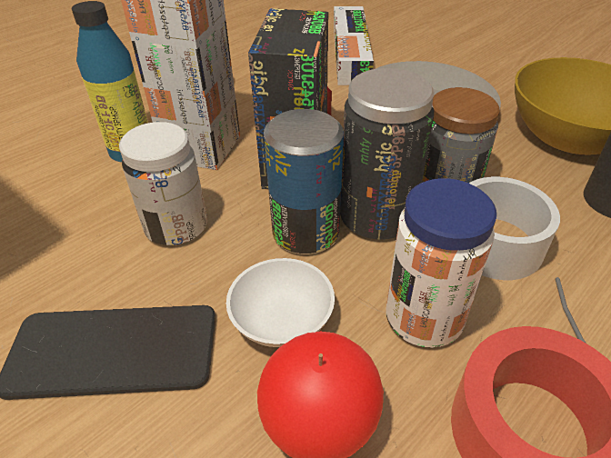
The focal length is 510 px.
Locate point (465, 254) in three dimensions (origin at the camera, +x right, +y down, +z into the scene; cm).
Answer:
(10.5, 1.7, 33.4)

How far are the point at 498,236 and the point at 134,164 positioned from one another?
0.313m

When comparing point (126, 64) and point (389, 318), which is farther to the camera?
point (126, 64)

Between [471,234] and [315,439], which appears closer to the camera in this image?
[315,439]

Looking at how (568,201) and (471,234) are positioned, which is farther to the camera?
(568,201)

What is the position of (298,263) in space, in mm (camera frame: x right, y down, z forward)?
(-6, 30, 443)

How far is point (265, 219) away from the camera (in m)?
0.524

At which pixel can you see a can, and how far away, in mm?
(305, 179), 420 mm

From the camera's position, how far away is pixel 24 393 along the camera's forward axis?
38.3 cm

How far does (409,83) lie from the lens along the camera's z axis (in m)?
0.426

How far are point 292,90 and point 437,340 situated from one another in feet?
0.832

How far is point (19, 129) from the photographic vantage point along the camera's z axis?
648 mm

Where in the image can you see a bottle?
[107,75]

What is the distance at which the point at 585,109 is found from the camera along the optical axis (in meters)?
0.646

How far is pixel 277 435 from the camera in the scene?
1.032 feet

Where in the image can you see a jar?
(164, 183)

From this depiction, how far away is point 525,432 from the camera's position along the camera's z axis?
35.9 cm

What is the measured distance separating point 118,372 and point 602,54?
32.15 inches

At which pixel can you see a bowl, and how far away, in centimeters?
(279, 301), 44.3 centimeters

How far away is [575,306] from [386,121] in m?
0.231

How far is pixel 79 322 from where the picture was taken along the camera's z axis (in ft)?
1.401
